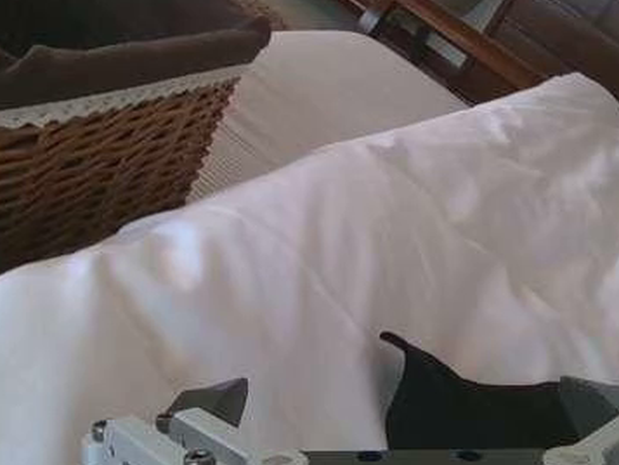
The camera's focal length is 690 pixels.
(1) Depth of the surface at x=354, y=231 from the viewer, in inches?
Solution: 15.7in
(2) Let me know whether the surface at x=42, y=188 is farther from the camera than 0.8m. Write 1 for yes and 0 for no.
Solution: 0
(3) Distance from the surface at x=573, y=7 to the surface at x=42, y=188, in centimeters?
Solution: 279.8cm
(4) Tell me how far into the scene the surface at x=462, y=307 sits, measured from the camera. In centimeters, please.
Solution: 42.9cm
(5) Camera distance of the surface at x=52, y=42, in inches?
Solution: 26.0in
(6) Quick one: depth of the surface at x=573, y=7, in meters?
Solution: 2.762m
